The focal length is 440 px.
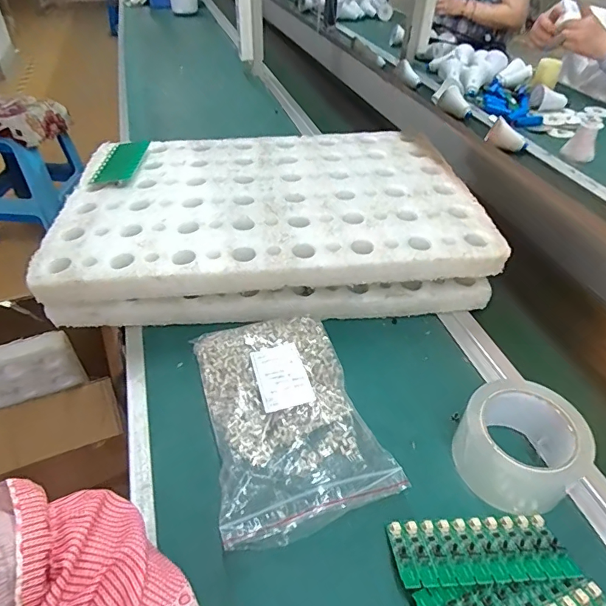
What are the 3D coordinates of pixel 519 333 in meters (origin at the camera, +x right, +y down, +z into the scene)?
(0.461, 0.066, 0.949)

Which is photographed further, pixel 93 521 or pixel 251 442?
pixel 251 442

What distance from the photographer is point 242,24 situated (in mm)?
1216

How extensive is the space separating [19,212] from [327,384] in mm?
2021

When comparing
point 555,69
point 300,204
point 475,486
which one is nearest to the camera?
point 475,486

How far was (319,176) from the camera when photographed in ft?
2.166

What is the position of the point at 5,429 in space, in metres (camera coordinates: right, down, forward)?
(-0.566, 0.241, 0.845)

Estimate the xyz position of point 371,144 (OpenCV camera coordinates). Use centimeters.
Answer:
(11.6, -26.8, 75.2)

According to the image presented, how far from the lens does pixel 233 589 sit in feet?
1.152

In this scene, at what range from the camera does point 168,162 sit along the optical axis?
704 mm

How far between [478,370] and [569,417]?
0.140 meters

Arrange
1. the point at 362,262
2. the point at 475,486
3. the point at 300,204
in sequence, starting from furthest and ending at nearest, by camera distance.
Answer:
the point at 300,204 → the point at 362,262 → the point at 475,486

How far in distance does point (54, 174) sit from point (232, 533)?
2172 millimetres

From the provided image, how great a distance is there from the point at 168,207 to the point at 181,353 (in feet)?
0.692

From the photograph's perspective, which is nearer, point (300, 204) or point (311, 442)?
point (311, 442)

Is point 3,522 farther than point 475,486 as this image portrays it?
No

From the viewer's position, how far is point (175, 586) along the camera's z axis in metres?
0.305

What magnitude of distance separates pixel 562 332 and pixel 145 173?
2.772 ft

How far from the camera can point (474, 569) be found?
34.6 cm

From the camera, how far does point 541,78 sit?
45.60 inches

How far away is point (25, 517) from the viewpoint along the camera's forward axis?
29.3 centimetres

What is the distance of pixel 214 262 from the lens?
50.9cm

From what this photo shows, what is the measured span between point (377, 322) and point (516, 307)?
513 mm
